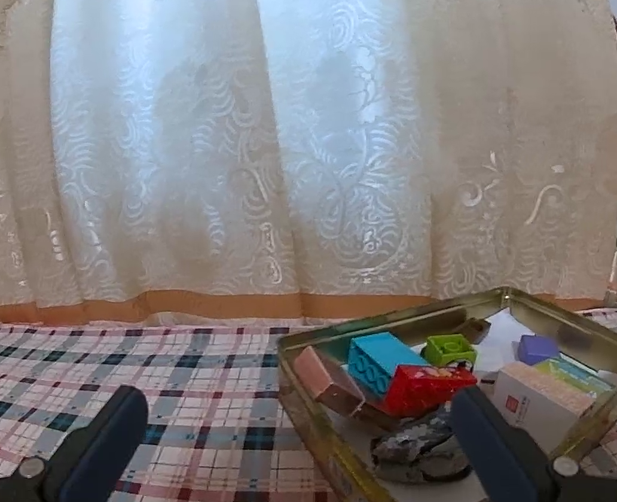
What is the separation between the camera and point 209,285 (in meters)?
0.41

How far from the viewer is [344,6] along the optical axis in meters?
0.31

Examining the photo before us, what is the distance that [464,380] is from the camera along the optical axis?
22.7 centimetres

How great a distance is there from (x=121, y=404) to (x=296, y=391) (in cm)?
15.8

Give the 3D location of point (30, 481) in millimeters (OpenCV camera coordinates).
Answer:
(-59, 47, 48)

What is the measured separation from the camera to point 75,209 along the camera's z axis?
357 mm

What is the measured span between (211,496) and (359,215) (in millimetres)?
298

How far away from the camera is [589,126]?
1.106 feet

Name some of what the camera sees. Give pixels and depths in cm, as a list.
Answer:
- gold rectangular metal tin (351, 486): 15.8 cm

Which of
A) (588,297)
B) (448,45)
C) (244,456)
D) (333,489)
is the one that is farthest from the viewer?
(588,297)

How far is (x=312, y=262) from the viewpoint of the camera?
411 millimetres

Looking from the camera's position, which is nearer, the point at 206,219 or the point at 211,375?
the point at 211,375

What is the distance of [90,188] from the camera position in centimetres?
35.4

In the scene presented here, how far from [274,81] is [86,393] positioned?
1.163ft

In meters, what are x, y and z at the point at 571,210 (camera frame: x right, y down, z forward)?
(0.329, -0.058, 0.371)

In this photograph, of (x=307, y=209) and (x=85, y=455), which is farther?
(x=307, y=209)

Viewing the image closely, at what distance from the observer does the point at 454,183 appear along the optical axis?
0.38 meters

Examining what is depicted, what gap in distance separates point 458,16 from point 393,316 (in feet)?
1.10
